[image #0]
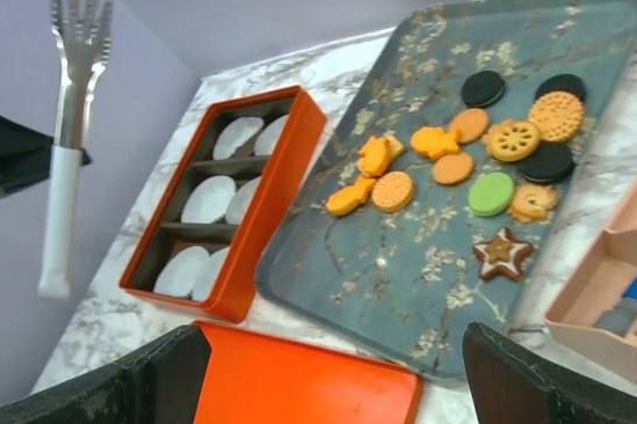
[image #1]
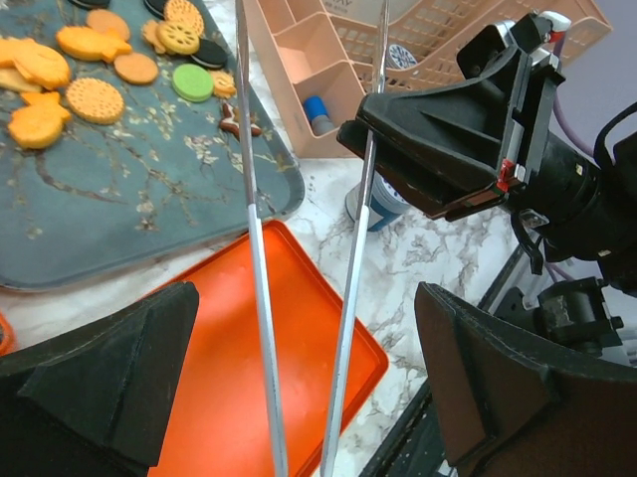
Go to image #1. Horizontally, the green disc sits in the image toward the left.
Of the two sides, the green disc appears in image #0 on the right.
